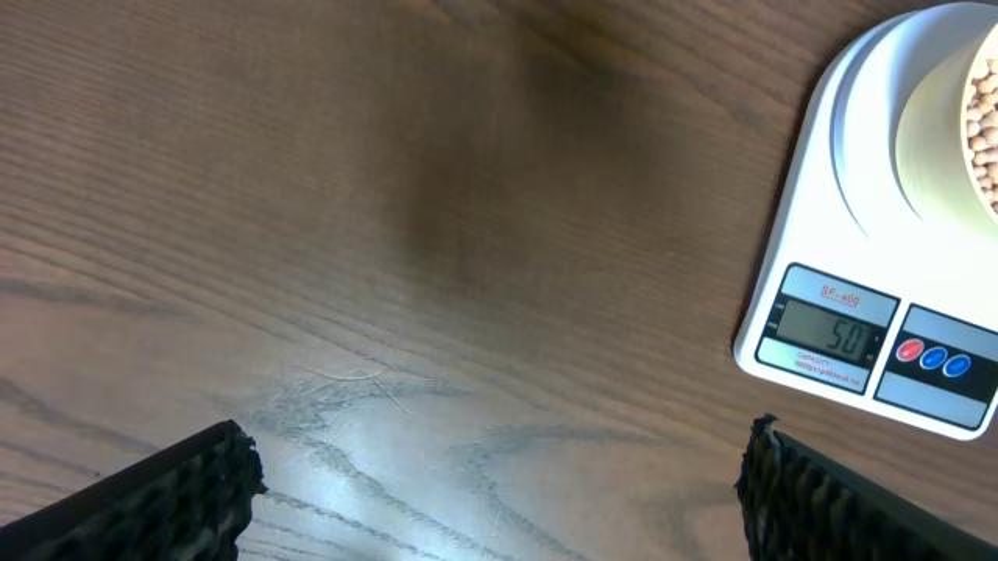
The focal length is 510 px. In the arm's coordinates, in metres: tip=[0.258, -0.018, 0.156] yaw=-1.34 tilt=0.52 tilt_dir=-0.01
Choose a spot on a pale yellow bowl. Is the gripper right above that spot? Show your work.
Pale yellow bowl: pixel (944, 195)
Spot straight below the gripper: (458, 361)
Offset right in the picture ~ 0.218 m
Offset up in the picture ~ 0.081 m
Picture right, in the arm's axes = (cos(yaw), sin(yaw)) = (cos(-1.34), sin(-1.34)) = (0.229, -0.973)
Picture up, in the arm's axes = (-sin(yaw), cos(yaw)) = (0.973, 0.229)
Move = offset right * picture right + offset up * picture up = 0.218 * (0.229, -0.973) + 0.081 * (0.973, 0.229) = (0.129, -0.194) m
Target = tip + move = (0.258, -0.018) + (0.129, -0.194) = (0.387, -0.212) m
Length of the move = sqrt(0.129**2 + (-0.194)**2) = 0.233 m
Lined up (within 0.02 m)? 0.233 >= 0.02, so no
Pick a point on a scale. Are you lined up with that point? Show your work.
Scale: pixel (867, 332)
Spot straight below the gripper: (458, 361)
Offset right in the picture ~ 0.215 m
Offset up in the picture ~ 0.016 m
Picture right, in the arm's axes = (cos(yaw), sin(yaw)) = (cos(-1.34), sin(-1.34)) = (0.229, -0.973)
Picture up, in the arm's axes = (-sin(yaw), cos(yaw)) = (0.973, 0.229)
Move = offset right * picture right + offset up * picture up = 0.215 * (0.229, -0.973) + 0.016 * (0.973, 0.229) = (0.065, -0.206) m
Target = tip + move = (0.258, -0.018) + (0.065, -0.206) = (0.323, -0.224) m
Length of the move = sqrt(0.065**2 + (-0.206)**2) = 0.216 m
Lined up (within 0.02 m)? 0.216 >= 0.02, so no
